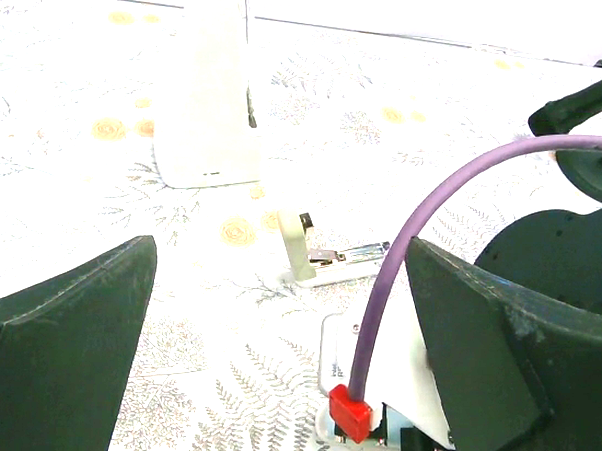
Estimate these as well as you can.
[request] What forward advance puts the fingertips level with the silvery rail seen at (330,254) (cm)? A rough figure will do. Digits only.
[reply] 13
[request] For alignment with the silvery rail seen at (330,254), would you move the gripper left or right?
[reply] right
